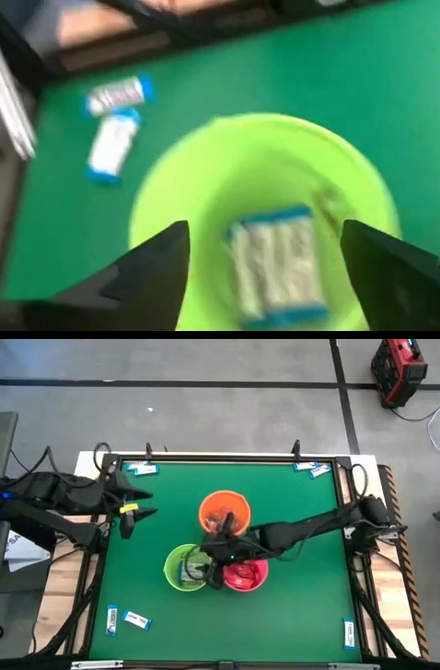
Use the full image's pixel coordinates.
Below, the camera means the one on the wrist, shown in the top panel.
Operator: The blue-and-white candy @ column 277, row 267: offset from the fingertips, in the hand frame, in cm?
Robot: 1.8 cm to the right, 10.0 cm down and 12.1 cm forward.
Operator: How far would the fingers have to move in a straight line to touch the lime green bucket @ column 260, row 168, in cm?
Robot: approx 14.7 cm
